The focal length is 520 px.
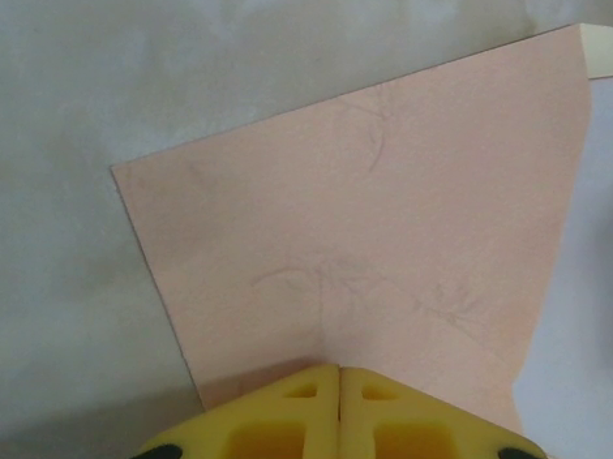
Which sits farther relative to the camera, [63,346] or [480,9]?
[480,9]

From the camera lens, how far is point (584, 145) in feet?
0.403

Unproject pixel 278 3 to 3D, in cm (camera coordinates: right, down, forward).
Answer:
(-0.5, -3.7, 8.4)

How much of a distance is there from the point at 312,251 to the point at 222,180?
2.1 centimetres

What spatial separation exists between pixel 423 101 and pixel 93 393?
0.077 m

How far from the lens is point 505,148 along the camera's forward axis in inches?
4.38

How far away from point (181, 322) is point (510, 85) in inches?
3.36

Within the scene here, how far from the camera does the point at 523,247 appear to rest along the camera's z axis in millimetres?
115

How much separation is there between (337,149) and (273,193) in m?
0.015

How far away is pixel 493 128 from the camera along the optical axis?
10.9 centimetres

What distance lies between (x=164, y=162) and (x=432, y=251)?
55 millimetres

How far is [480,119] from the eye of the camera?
0.353 feet

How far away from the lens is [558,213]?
0.392 feet

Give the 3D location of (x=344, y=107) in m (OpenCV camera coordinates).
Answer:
(0.007, -0.022, 0.092)

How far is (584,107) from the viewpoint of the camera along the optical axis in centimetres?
12.2

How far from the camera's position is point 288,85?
0.282 ft

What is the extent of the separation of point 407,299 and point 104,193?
0.059 m

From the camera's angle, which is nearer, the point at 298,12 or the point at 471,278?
the point at 298,12

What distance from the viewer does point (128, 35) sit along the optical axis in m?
0.073

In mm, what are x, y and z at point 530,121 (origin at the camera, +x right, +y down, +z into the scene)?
(52, -25, 114)

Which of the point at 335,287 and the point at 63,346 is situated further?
the point at 335,287
